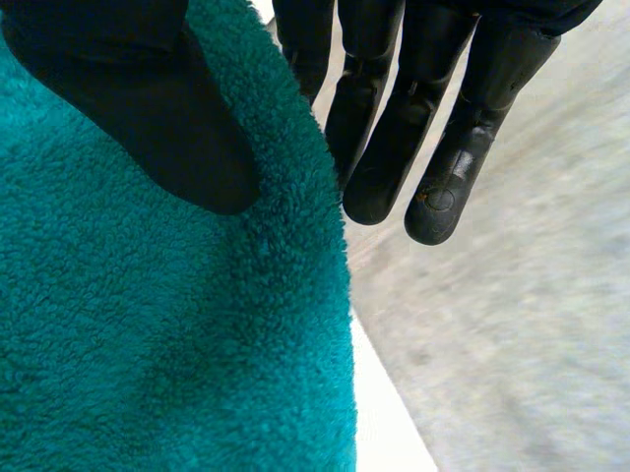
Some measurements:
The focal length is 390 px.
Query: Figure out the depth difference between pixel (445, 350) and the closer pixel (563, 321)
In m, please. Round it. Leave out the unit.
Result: 0.09
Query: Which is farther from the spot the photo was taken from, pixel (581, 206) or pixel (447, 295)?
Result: pixel (447, 295)
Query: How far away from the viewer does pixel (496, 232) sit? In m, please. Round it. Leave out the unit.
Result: 0.60
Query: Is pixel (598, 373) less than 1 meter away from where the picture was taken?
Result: yes
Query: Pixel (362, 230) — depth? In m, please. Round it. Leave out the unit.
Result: 0.73
